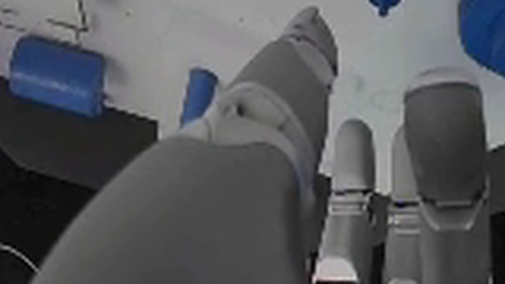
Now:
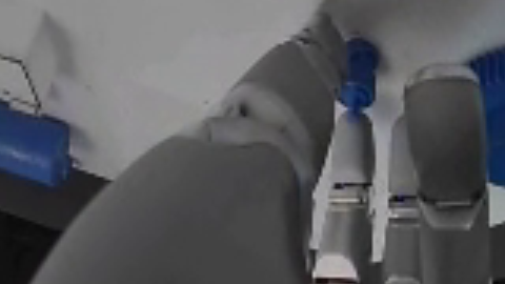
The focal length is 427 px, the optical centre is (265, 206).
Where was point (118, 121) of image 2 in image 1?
[154, 49]
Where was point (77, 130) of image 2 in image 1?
[113, 64]
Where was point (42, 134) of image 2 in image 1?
[81, 67]
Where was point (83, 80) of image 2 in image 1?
[124, 7]
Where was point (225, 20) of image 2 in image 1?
out of view
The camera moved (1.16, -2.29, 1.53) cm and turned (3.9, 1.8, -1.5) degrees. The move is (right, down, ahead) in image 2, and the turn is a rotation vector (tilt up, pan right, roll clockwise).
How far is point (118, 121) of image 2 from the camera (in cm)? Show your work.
Match in image 1: (154, 49)
Lens distortion: too large to triangulate
Estimated depth: about 22.6 cm
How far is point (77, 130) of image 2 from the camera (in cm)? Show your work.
Match in image 1: (113, 64)
Lens distortion: too large to triangulate
Estimated depth: about 25.1 cm
